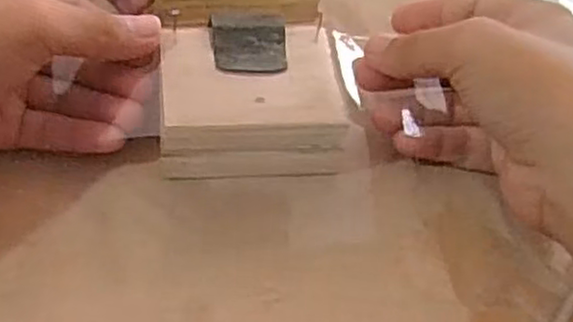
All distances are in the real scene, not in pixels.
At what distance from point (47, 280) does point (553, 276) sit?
20.3 centimetres

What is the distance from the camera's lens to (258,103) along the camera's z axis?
0.292 meters

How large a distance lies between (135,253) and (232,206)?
47 millimetres

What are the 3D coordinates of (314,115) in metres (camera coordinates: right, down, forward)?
(0.011, -0.019, 0.290)

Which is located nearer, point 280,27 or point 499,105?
point 499,105

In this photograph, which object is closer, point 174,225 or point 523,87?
point 523,87

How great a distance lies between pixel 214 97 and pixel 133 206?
2.27 inches

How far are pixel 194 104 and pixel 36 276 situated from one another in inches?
3.65

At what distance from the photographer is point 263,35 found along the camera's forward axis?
0.316 m

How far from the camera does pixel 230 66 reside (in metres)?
0.303

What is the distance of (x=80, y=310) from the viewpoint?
262 millimetres

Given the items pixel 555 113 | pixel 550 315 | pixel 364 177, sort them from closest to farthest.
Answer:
pixel 555 113 → pixel 550 315 → pixel 364 177

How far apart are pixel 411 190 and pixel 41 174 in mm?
161

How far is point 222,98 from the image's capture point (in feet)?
0.956

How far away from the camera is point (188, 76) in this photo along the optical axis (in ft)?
0.972

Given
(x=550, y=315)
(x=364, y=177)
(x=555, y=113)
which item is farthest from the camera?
(x=364, y=177)

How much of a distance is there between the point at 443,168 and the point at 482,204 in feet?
0.075

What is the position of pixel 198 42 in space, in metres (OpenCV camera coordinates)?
(-0.040, -0.053, 0.311)

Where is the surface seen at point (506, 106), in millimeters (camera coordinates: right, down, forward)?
(80, -20, 261)

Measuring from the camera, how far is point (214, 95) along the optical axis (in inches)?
11.48

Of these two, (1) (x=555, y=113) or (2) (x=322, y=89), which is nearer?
(1) (x=555, y=113)

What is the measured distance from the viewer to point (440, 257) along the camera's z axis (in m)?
0.293

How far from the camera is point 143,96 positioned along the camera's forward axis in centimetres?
30.9
